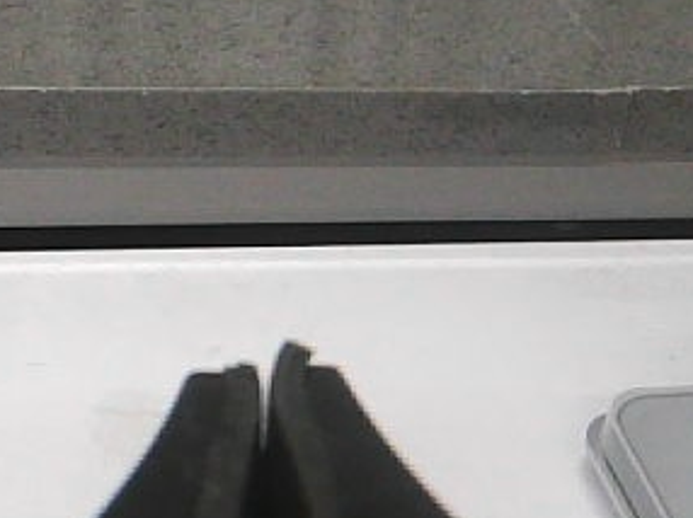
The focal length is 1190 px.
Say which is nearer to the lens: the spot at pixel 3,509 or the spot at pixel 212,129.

spot at pixel 3,509

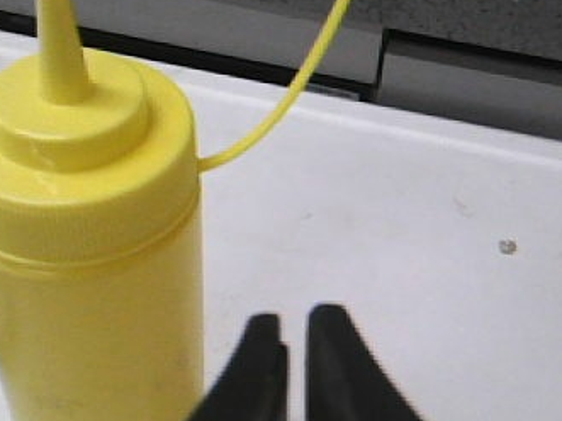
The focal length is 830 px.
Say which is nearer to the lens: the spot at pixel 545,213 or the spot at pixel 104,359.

spot at pixel 104,359

